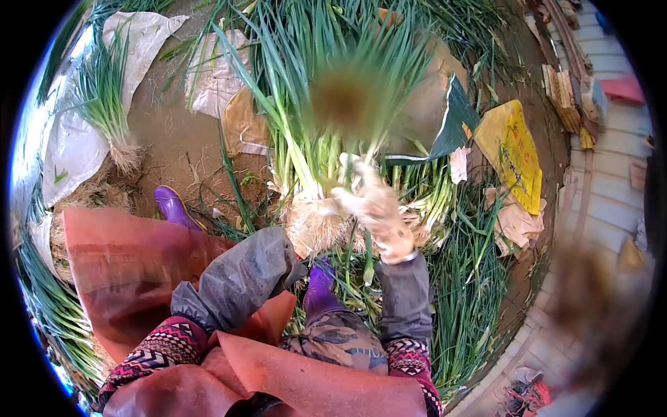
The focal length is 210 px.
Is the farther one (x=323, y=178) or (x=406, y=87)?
(x=406, y=87)

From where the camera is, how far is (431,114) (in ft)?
1.576

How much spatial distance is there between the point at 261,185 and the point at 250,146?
121mm

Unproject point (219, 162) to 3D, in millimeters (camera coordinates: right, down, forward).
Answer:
(-350, -124, 564)

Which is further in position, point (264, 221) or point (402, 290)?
point (264, 221)

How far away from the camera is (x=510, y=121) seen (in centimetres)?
71.0

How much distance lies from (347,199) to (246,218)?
38.5 cm

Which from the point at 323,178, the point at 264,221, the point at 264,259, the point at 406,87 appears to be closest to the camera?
the point at 264,259

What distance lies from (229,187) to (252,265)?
0.370 meters

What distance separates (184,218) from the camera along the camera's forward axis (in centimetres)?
50.4

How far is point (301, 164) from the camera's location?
0.374m

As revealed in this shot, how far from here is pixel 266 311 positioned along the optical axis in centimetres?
44.5

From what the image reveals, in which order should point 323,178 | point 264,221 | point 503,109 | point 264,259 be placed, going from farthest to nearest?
point 503,109 → point 264,221 → point 323,178 → point 264,259

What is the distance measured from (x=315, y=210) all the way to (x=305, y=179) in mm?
60

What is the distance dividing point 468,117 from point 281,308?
2.468 ft

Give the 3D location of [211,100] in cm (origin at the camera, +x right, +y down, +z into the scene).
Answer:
(-37.9, -31.4, 51.3)

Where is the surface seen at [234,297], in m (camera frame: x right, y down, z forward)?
(-0.151, 0.139, 0.270)

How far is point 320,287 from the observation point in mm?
555

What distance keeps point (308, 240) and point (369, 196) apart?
120 mm

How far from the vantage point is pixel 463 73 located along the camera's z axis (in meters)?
0.622

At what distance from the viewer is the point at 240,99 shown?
52.2 centimetres

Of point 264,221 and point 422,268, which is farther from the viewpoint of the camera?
point 264,221

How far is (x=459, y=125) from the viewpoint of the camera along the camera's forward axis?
1.587ft
